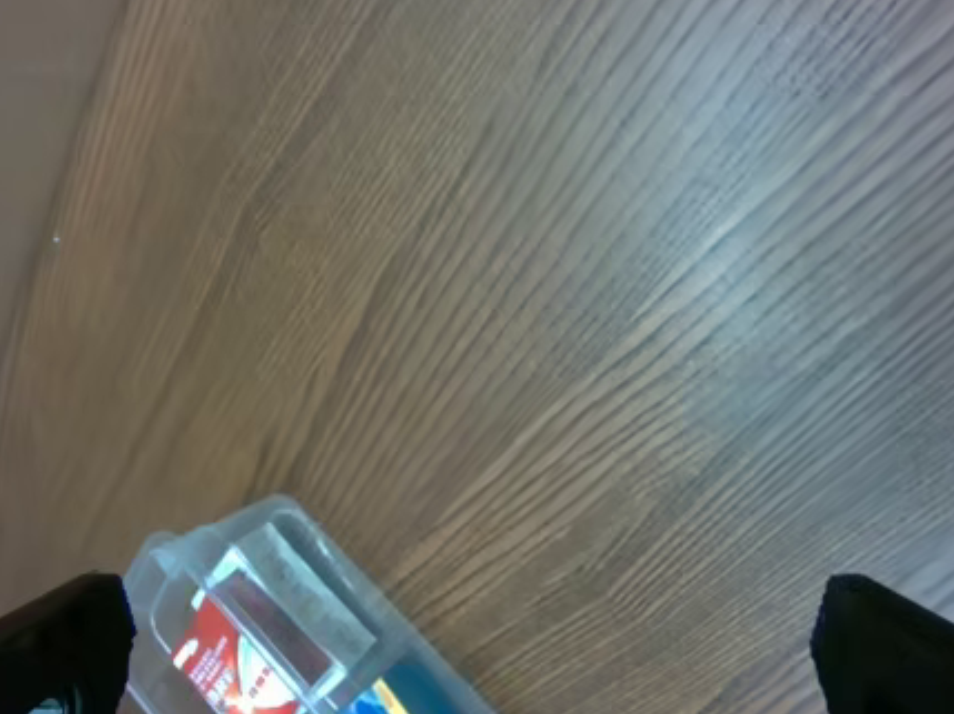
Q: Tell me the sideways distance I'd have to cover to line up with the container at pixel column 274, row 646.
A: left 11.4cm
